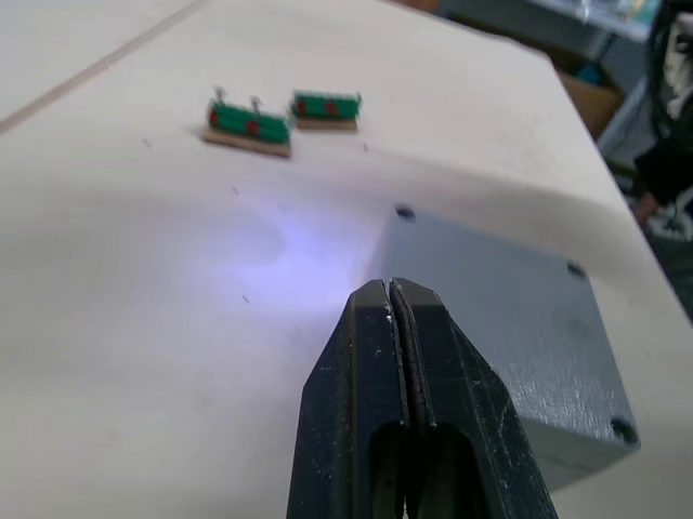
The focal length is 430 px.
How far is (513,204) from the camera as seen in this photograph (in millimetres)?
297

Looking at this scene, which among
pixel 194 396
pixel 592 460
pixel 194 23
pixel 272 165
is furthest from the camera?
pixel 194 23

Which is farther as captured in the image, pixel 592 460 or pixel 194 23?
pixel 194 23

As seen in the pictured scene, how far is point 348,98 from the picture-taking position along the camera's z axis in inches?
11.64

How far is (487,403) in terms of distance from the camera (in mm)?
62

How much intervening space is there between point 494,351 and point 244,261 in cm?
11.6

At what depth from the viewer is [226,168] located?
0.772ft

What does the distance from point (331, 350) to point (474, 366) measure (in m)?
0.023

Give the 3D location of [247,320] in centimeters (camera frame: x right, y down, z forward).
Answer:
(-3.9, 2.5, 17.1)

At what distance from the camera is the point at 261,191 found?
229 mm

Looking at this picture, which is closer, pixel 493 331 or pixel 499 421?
pixel 499 421

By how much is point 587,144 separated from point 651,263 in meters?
0.183

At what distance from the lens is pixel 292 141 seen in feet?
0.897

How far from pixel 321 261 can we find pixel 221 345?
65 millimetres

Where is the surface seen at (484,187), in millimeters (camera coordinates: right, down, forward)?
(98, -49, 302)

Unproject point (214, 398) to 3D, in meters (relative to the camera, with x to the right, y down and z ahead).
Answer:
(-0.045, 0.048, 0.145)

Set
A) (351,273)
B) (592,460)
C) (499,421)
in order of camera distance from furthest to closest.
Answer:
(351,273) > (592,460) > (499,421)

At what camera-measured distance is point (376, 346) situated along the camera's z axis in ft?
0.229

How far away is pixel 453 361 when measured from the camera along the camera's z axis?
0.066 meters

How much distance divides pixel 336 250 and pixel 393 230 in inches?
2.74

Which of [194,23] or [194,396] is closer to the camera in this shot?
[194,396]

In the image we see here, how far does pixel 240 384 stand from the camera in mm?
151
